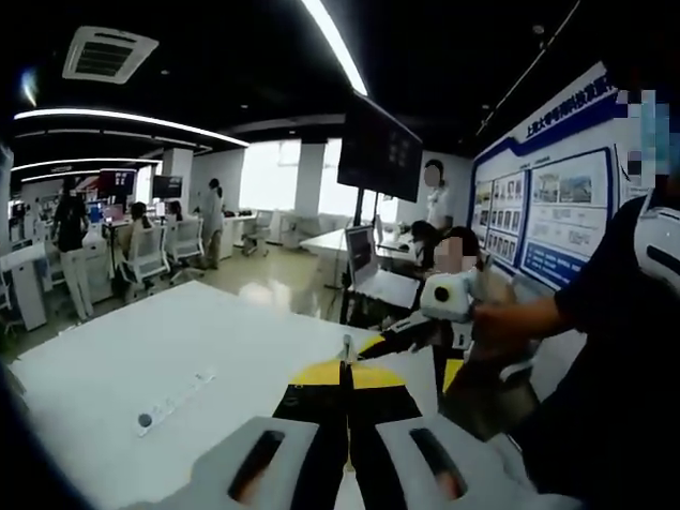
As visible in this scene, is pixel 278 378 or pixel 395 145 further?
pixel 395 145

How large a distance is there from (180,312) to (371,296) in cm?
77.1

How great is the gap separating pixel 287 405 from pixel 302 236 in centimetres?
508.1

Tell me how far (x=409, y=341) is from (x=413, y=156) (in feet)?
3.176

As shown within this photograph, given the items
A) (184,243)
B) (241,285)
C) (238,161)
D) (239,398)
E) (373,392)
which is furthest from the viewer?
(238,161)

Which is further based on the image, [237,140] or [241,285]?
[237,140]

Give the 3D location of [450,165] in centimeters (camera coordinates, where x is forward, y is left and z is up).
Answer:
(402.5, -226.3, 184.5)

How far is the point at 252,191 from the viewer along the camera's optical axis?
5328 millimetres

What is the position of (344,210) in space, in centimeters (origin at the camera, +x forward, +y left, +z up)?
(487.7, -9.1, 96.5)

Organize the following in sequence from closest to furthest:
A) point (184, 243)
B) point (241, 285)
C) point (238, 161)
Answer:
1. point (184, 243)
2. point (241, 285)
3. point (238, 161)

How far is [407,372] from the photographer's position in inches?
22.90

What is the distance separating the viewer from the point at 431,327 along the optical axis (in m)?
0.307

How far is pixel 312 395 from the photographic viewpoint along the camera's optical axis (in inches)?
2.88

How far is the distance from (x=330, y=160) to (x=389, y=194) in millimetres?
4327

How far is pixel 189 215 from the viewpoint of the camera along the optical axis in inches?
105.24

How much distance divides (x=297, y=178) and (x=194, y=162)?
375.2 centimetres

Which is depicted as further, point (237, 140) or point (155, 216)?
point (237, 140)

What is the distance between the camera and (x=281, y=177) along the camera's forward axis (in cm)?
511.5

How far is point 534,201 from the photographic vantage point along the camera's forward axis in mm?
1589

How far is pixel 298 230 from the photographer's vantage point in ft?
16.629

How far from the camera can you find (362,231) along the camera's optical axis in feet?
3.342

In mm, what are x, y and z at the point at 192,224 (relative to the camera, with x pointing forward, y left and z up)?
(2567, 1987, 409)

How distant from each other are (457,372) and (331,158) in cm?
515.1
